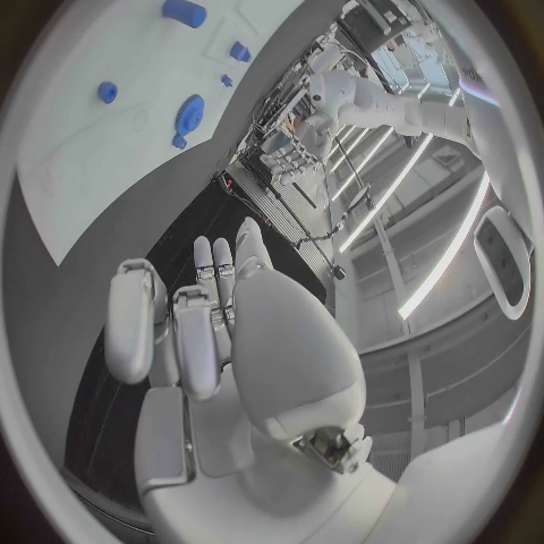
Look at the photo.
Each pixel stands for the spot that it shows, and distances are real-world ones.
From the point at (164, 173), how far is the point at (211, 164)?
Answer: 31.4 centimeters
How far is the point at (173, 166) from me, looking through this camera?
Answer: 25.6 centimeters
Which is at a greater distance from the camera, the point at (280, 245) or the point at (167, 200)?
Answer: the point at (280, 245)
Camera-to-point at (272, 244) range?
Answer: 119.1 centimeters
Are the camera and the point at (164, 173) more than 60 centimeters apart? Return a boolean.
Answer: false
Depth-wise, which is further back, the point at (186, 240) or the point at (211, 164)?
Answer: the point at (186, 240)
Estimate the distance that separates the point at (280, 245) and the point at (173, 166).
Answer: 102.7 centimeters
